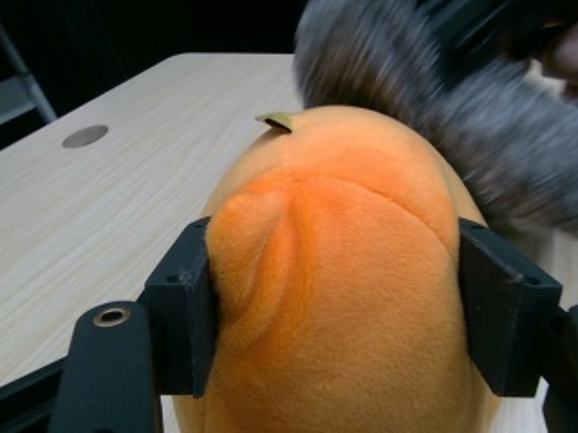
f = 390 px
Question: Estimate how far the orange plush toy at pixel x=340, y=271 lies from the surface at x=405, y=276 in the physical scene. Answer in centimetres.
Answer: 1.3 cm

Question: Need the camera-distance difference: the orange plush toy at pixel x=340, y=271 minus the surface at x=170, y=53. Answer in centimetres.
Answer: -124.5 cm

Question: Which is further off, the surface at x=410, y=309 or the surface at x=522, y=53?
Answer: the surface at x=522, y=53

